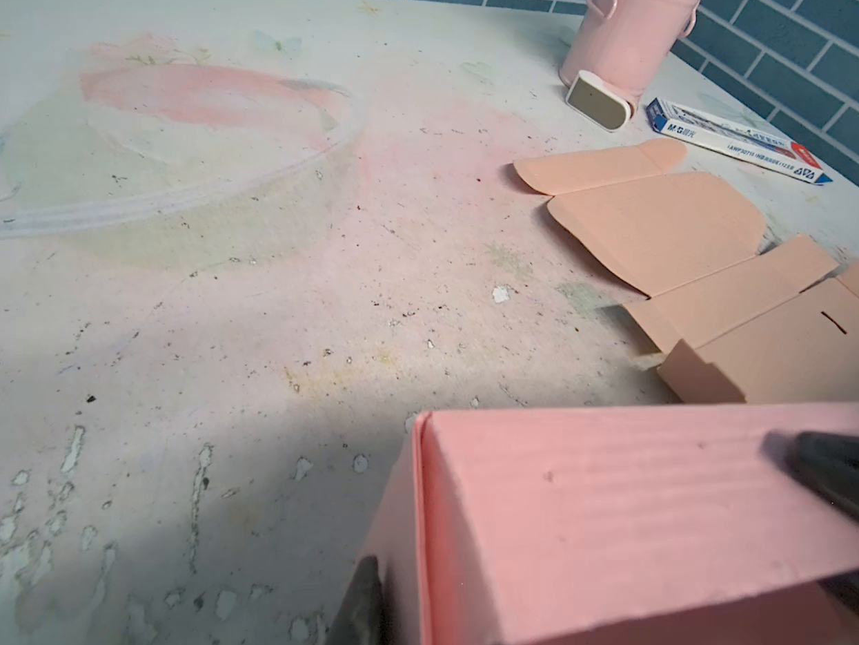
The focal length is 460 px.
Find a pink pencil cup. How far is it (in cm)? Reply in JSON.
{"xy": [644, 1], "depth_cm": 42.4}
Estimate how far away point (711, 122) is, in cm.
51.0
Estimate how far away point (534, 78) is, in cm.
49.3
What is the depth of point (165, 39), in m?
0.36
